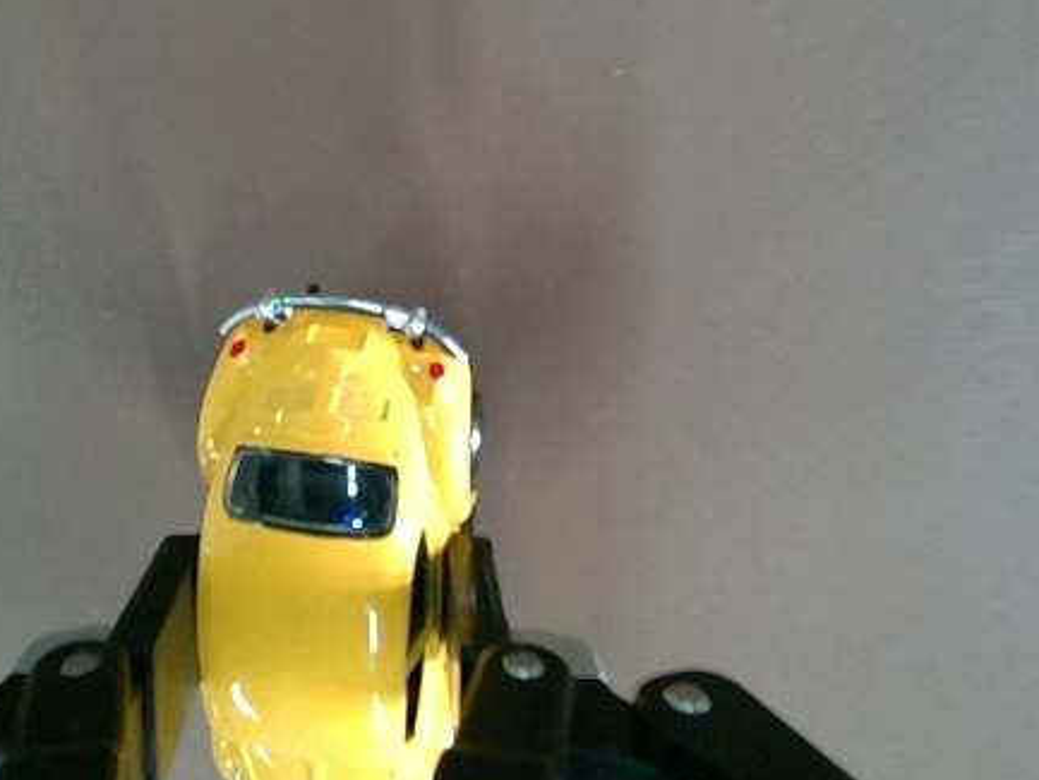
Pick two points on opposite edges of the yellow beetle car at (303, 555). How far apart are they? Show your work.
True size ~ 3.8 cm
Edges: (199, 547), (443, 567)
Size in pixels = sqrt((443 - 199)**2 + (567 - 547)**2) = 245 px
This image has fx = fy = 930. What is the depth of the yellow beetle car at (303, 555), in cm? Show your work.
Distance from the camera = focal length * true size / size in pixels = 930 * 3.8 / 245 = 14.4 cm
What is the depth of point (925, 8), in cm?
13.1
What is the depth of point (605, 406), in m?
0.165
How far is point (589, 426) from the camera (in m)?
0.167
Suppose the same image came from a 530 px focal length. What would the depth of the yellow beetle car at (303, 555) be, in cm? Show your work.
Distance from the camera = focal length * true size / size in pixels = 530 * 3.8 / 245 = 8.2 cm
